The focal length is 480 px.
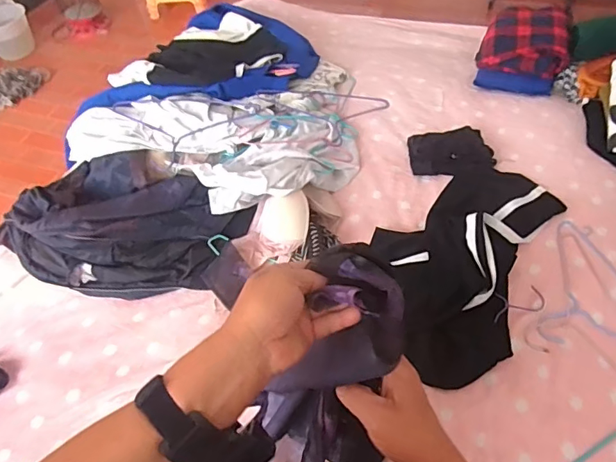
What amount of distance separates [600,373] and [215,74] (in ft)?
3.792

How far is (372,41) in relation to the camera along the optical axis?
1.676m

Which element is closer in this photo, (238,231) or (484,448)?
(484,448)

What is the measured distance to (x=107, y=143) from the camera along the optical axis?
4.025ft

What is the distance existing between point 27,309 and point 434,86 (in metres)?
1.219

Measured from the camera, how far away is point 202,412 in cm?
33.8

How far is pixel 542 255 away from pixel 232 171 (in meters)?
0.692

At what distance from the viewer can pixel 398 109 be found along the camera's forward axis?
1.365m

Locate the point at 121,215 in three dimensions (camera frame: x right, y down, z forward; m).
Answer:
(-0.407, -0.033, 1.069)

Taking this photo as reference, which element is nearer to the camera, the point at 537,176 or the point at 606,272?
the point at 606,272

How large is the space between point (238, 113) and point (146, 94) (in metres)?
0.249

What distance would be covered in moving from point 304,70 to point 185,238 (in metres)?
0.658

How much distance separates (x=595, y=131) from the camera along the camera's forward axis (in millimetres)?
1214

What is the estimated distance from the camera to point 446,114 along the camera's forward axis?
1.334m

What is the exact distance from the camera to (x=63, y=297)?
41.91 inches

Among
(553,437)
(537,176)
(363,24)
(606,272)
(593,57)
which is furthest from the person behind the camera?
(363,24)

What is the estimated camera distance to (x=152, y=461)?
32.5cm

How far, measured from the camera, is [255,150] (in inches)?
46.98

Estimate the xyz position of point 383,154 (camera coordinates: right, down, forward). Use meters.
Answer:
(0.196, -0.198, 1.239)

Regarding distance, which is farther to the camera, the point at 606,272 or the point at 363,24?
the point at 363,24

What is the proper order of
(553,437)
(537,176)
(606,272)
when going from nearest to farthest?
1. (553,437)
2. (606,272)
3. (537,176)

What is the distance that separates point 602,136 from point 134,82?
4.019ft

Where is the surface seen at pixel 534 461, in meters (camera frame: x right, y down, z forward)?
(0.363, 0.370, 0.746)
